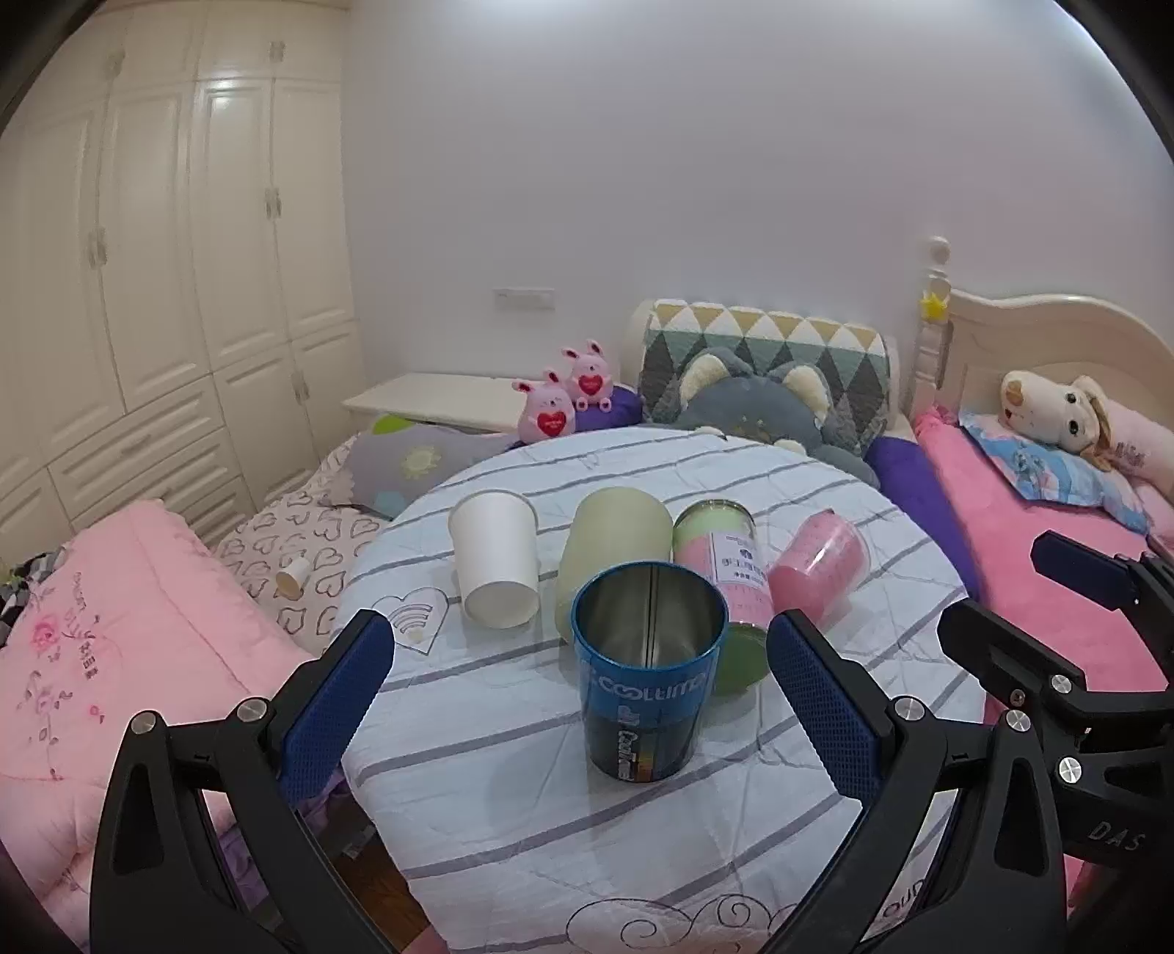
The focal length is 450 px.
(1) Scanning the image column by column from left to right, which do you reach first, the pink cup at [825, 561] or the white paper cup at [491, 525]?
Solution: the white paper cup
(2) Would pushing the blue metal cup at [646, 624] to the right, as seen from the camera, move it toward the pink cup at [825, 561]?
Solution: yes
